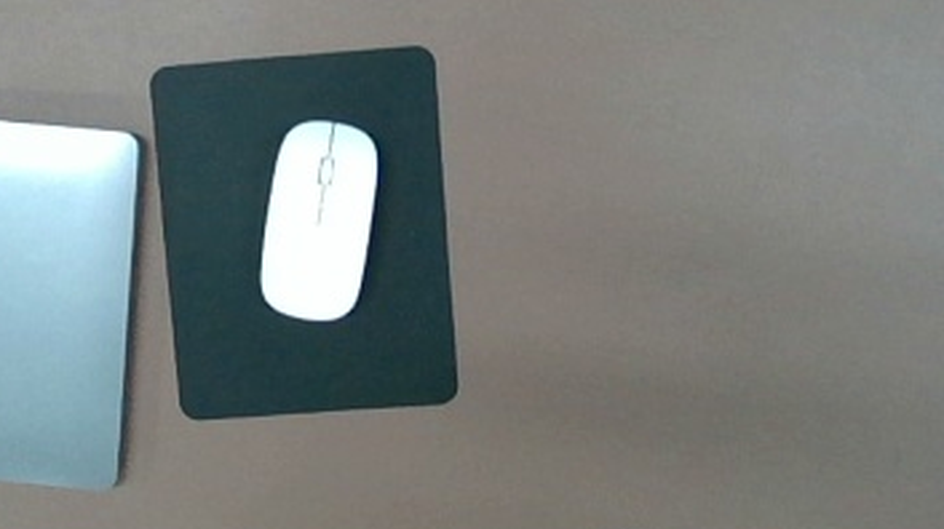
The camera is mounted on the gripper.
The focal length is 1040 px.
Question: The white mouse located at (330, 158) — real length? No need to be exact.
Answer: 11cm, roughly.

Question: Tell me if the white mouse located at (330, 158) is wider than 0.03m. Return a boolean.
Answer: True

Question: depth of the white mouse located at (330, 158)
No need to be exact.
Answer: I'd estimate 58cm.

